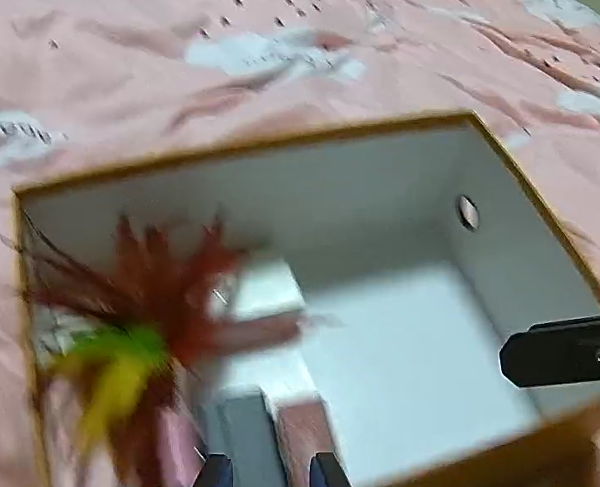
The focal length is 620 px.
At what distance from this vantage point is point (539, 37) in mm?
984

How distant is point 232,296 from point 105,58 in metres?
0.336

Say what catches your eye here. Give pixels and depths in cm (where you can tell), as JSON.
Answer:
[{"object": "box", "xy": [530, 184]}, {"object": "feather toy", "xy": [142, 334], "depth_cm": 30.6}]

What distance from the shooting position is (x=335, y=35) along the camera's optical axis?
809 mm

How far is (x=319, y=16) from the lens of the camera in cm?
81.5

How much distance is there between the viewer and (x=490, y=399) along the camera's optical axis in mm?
387

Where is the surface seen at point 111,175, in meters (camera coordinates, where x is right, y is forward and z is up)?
(-0.107, 0.341, 0.041)

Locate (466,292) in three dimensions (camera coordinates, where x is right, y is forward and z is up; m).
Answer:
(0.123, 0.445, -0.035)

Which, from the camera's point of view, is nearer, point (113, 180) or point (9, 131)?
point (113, 180)

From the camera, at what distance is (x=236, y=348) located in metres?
0.397

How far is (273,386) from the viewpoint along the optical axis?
1.247 feet

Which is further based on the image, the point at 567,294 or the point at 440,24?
the point at 440,24

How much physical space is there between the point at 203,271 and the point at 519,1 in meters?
1.112

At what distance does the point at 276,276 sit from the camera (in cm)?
40.5

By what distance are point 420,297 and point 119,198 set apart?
0.221 metres

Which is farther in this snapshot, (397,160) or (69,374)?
(397,160)

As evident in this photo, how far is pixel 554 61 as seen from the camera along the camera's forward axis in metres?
0.911

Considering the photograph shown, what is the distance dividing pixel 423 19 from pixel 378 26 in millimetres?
139
